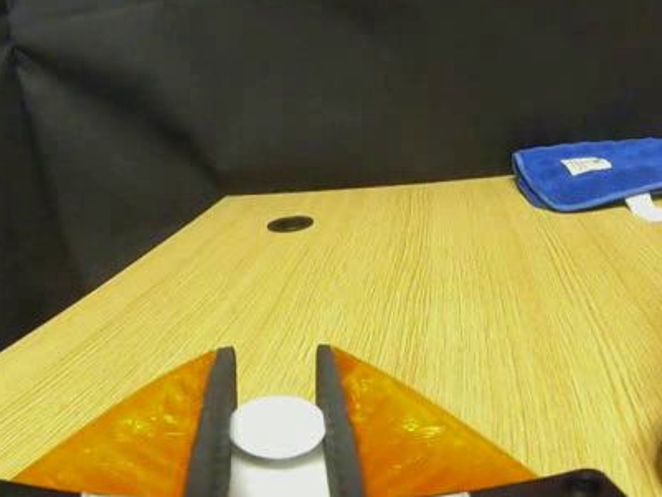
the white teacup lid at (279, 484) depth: 10.8 centimeters.
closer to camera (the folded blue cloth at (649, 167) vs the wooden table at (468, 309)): The wooden table.
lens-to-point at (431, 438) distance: 11.5 centimeters.
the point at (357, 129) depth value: 67.4 centimeters.
